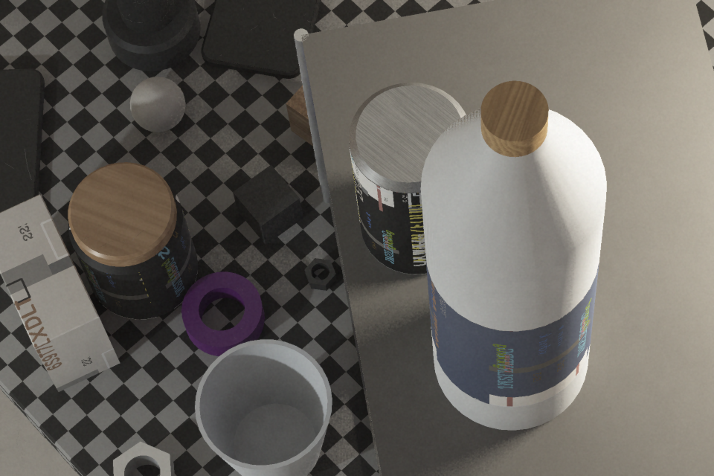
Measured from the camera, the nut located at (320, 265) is 5 feet away.
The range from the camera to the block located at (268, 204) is 5 feet.
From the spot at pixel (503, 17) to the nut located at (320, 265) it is 1 foot.
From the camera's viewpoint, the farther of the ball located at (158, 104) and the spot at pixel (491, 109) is the ball located at (158, 104).
